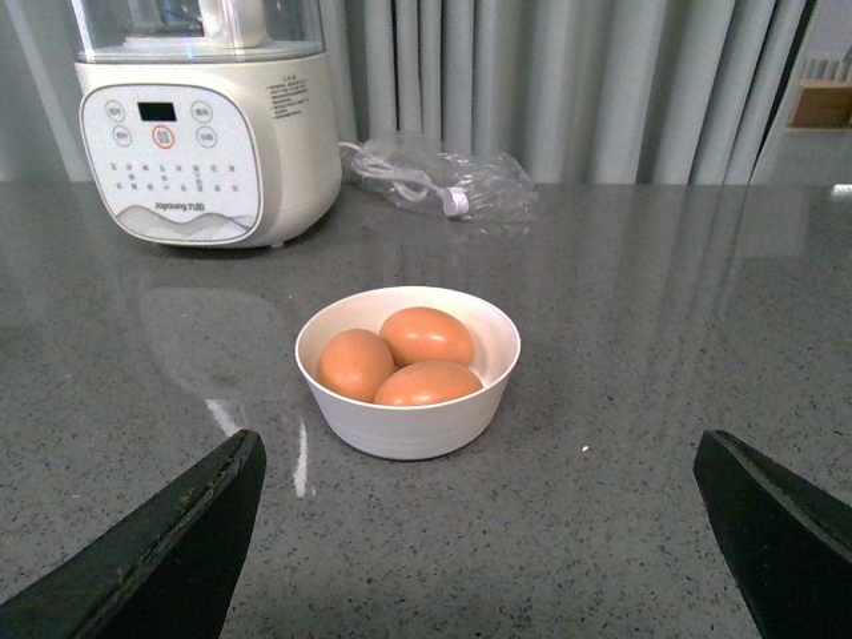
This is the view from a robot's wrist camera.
Query: wrist cam: the white kitchen appliance at (208, 112) above or below the jaws' center line, how far
I need it in centimetres.
Result: 1.0 centimetres up
Query: How far must I push the gripper forward so the fingertips line up with the egg at (356, 360)? I need it in centimetres.
Result: Approx. 15.0 centimetres
Query: In a straight line, how far is the white bowl at (382, 431) from the fingertips? I need it in centimetres.
Result: Approx. 14.8 centimetres
Query: Checking alignment with the egg at (356, 360): does the arm go left or right?
Result: Left
Query: The gripper needs to line up with the white kitchen appliance at (208, 112); what side-to-side move does that take? I need it in centimetres.
Result: 17.5 centimetres left
Query: Given the gripper's current pointing direction, how far ahead of the fingertips is the white kitchen appliance at (208, 112)? I need it in centimetres.
Result: Approx. 34.9 centimetres
